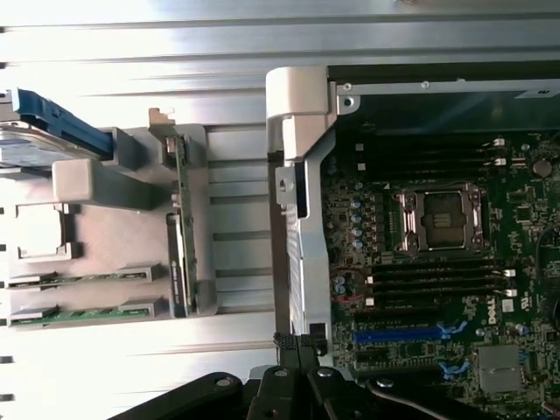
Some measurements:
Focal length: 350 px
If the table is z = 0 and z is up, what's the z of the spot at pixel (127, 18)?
Its height is 0 millimeters.
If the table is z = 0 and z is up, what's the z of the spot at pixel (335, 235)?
Its height is 16 millimeters.
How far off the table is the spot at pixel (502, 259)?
Its height is 16 millimeters.
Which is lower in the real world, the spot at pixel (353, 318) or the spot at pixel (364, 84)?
It's the spot at pixel (353, 318).
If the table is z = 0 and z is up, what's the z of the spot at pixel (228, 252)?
It's 0 millimeters up.
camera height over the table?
The camera is at 376 millimeters.
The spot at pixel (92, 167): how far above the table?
It's 143 millimeters up.
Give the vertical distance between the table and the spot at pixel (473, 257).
Its height is 15 millimeters.
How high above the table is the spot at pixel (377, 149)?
It's 19 millimeters up.
